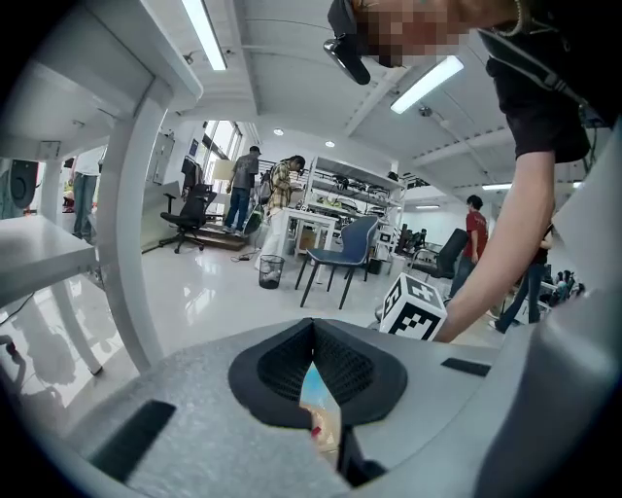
the point at (x=229, y=305) range from camera: 3 feet
nearer to lens (the point at (x=205, y=150) / the point at (x=294, y=256)): the point at (x=294, y=256)
the point at (x=335, y=171) distance from viewpoint: 9 feet
spatial distance the point at (x=342, y=263) to the point at (x=229, y=305): 3 feet
camera distance the point at (x=404, y=127) minus the point at (x=342, y=263): 3 feet
dist the point at (x=335, y=171) to the point at (x=415, y=330): 10 feet
